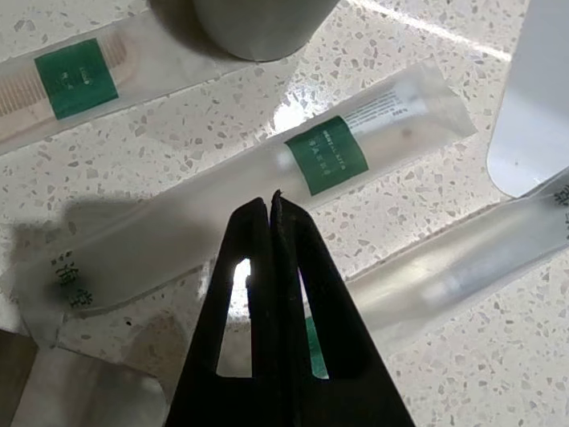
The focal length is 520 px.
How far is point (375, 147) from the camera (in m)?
0.22
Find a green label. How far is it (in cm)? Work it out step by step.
Pixel: (77, 80)
Opposite edges: (45, 89), (107, 66)
Apparent span = √((107 - 45)² + (89 - 66)²) = 66 px
Physical span ≈ 2.8 cm
Depth = focal length × physical span / apparent span = 520 × 2.8 / 66 = 22.1 cm
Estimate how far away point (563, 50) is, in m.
0.25
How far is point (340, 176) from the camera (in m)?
0.22
